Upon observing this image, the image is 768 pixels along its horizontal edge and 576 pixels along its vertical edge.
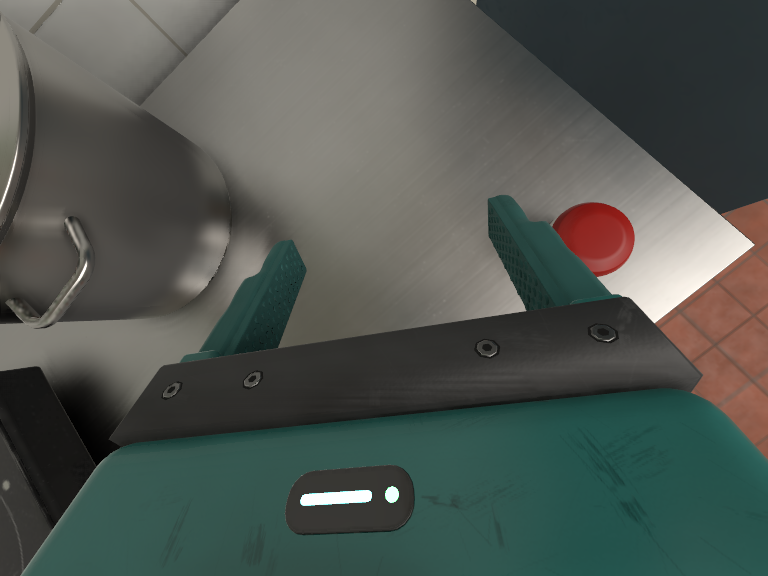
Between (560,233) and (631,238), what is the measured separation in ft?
0.17

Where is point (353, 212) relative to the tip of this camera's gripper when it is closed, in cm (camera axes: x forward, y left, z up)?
(18.9, 3.7, 6.0)

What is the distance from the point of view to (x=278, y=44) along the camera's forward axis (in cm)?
37.2

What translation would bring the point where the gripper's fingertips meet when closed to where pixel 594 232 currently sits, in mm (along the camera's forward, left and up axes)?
(87, -163, 18)

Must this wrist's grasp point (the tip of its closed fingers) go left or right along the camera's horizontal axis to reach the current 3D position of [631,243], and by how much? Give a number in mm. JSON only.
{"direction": "right", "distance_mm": 190}

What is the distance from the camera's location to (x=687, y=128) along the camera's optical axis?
0.51 metres

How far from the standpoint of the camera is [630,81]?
20.63 inches

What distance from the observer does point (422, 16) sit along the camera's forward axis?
341 mm

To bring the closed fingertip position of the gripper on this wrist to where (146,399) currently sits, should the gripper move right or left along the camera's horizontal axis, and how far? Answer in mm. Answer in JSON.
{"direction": "left", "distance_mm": 57}

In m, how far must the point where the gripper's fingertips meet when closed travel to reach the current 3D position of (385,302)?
0.18

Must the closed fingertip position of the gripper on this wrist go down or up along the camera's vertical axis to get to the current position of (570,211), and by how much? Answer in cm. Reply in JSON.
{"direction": "up", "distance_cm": 3.7}

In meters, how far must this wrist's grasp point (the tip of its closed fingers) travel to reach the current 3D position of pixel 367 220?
0.19

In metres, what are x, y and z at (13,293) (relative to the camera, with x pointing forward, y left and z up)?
(0.208, 0.255, -0.004)

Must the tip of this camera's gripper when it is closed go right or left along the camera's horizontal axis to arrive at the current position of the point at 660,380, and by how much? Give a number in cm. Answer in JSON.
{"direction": "right", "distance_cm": 4.0}

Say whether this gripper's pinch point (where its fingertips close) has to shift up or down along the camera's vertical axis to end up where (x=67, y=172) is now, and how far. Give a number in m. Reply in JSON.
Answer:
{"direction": "up", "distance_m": 0.051}

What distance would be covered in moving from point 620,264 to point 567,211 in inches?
2.26

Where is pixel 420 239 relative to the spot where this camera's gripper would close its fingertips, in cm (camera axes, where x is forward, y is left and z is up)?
(17.3, -3.7, 2.7)

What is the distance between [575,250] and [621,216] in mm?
44

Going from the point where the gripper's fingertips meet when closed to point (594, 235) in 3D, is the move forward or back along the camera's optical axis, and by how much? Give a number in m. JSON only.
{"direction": "forward", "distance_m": 0.086}

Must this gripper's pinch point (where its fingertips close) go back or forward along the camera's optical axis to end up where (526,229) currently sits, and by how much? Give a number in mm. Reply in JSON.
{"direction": "back", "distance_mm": 42}
